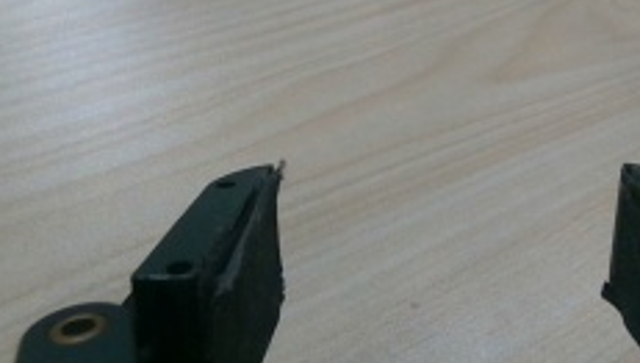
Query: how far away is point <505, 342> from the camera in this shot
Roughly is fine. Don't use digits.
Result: thirteen centimetres
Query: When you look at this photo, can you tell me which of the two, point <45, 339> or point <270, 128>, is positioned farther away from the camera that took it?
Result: point <270, 128>
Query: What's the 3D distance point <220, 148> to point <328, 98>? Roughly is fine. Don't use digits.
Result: four centimetres
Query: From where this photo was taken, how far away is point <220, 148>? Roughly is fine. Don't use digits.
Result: seventeen centimetres
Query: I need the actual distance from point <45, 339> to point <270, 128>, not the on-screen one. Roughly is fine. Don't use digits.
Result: eleven centimetres
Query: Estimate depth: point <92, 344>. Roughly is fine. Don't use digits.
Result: seven centimetres
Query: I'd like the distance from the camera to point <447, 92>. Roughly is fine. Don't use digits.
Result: nineteen centimetres
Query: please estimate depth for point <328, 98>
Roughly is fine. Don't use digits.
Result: nineteen centimetres
